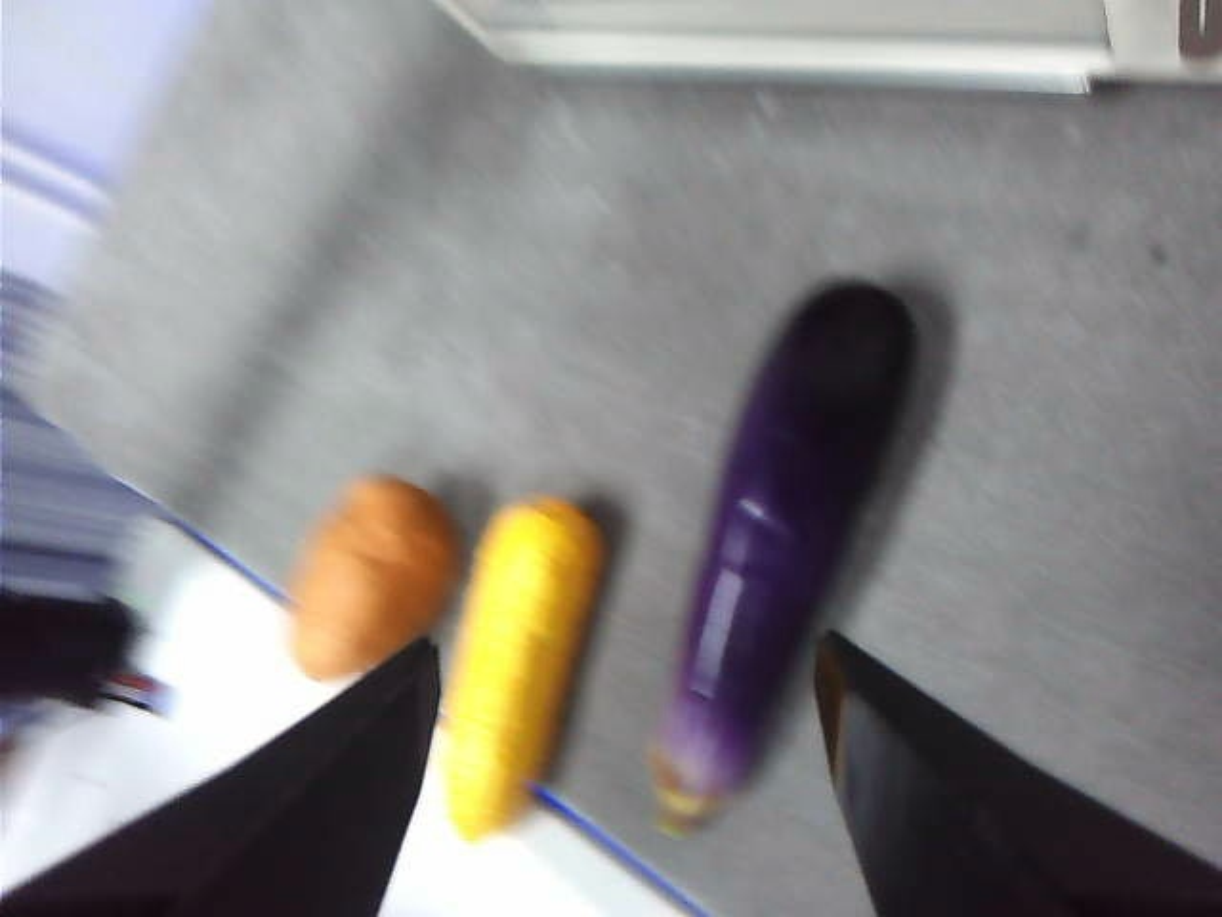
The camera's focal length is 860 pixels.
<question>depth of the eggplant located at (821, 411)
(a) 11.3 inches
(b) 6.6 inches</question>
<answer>a</answer>
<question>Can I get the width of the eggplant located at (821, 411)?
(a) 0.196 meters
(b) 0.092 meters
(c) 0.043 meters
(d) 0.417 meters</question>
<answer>c</answer>
